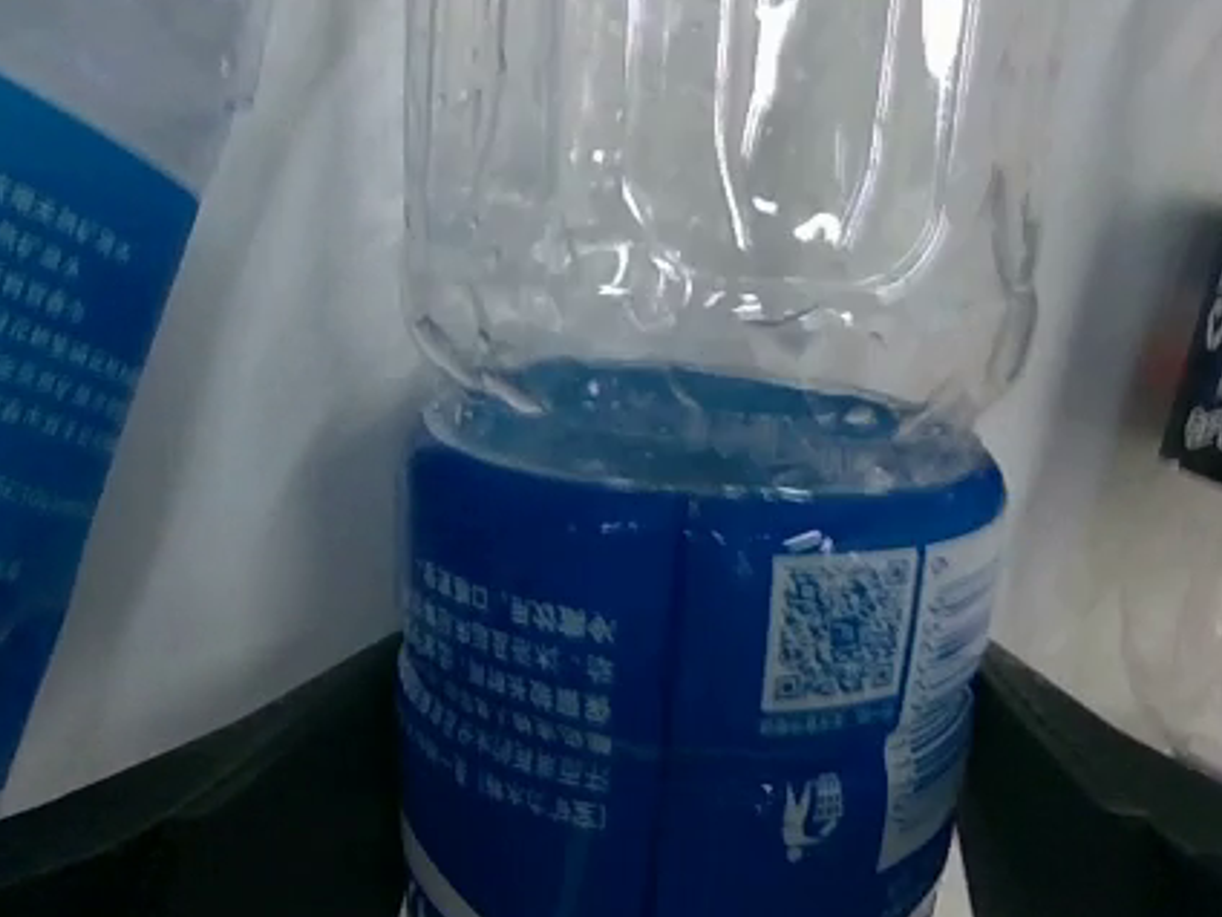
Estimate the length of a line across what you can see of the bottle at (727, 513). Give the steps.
True size ≈ 5.5 cm
Edges: (410, 509), (1001, 517)
Size in the image = sqrt((1001 - 410)^2 + (517 - 509)^2) = 591 px
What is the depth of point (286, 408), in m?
0.135
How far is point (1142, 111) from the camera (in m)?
0.166
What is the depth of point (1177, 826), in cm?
8.2
